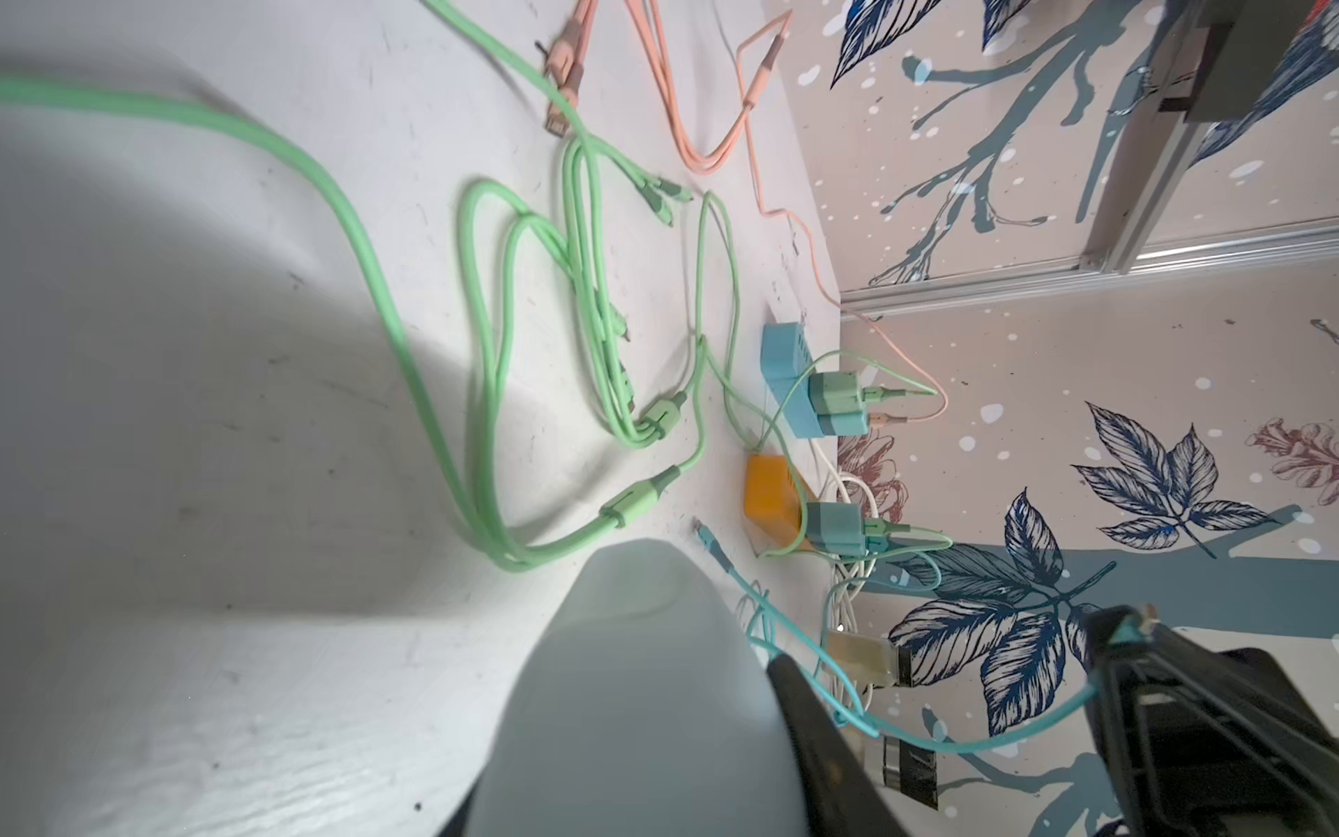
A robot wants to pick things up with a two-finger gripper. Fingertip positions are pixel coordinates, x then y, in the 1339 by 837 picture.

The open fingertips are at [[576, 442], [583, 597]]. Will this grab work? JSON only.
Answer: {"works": true}

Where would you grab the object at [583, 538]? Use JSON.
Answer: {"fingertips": [[580, 572], [581, 464]]}

